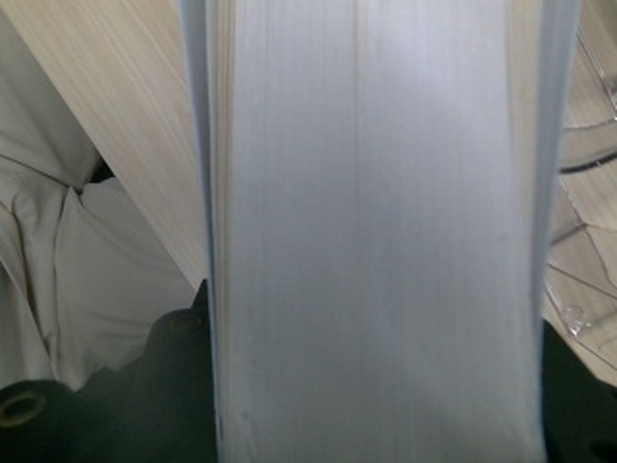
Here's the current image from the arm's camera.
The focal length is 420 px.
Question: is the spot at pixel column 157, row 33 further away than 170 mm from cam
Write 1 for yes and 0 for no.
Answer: 1

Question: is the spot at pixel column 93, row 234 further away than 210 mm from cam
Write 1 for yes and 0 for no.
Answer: 1

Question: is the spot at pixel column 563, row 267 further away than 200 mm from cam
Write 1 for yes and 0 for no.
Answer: 1

